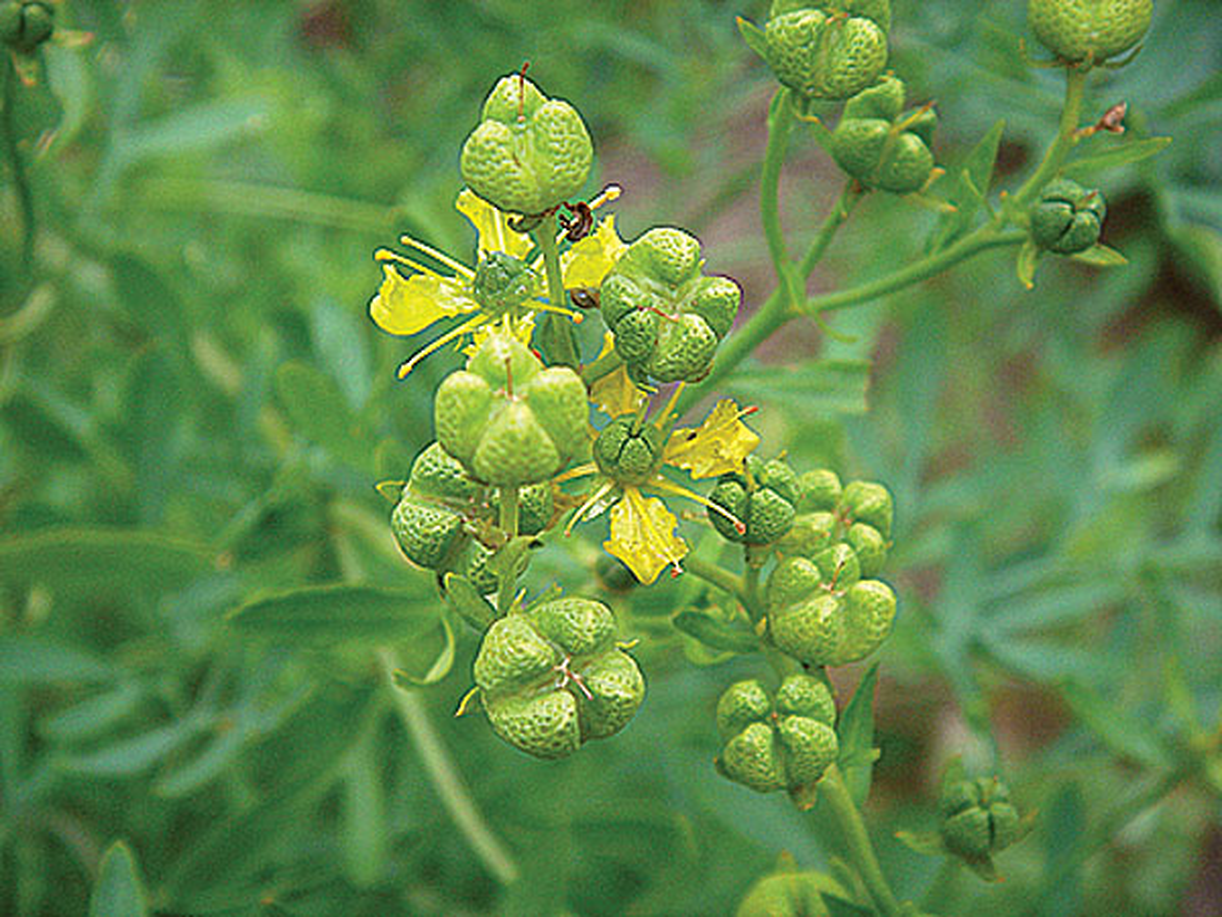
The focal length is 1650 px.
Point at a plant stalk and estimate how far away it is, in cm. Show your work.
Location: (449, 779)
Endpoints: (379, 651), (508, 883)
Apparent size = √((508 − 379)² + (883 − 651)²) = 265 px
Real size ≈ 2.2 cm
Depth = focal length × real size ÷ apparent size = 1650 × 2.2 ÷ 265 = 13.7 cm
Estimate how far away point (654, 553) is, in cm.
9.4
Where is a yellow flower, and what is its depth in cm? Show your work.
Location: (465, 282)
Endpoints: (369, 310), (622, 241)
Apparent size = √((622 − 369)² + (310 − 241)²) = 262 px
Real size ≈ 1.5 cm
Depth = focal length × real size ÷ apparent size = 1650 × 1.5 ÷ 262 = 9.4 cm
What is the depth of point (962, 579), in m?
0.151
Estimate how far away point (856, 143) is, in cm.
10.3
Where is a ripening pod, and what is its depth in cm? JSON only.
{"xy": [557, 677], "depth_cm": 8.7}
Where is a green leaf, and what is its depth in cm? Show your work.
Location: (337, 616)
Endpoints: (227, 618), (438, 616)
Apparent size = √((438 − 227)² + (618 − 616)²) = 211 px
Real size ≈ 1.5 cm
Depth = focal length × real size ÷ apparent size = 1650 × 1.5 ÷ 211 = 11.7 cm
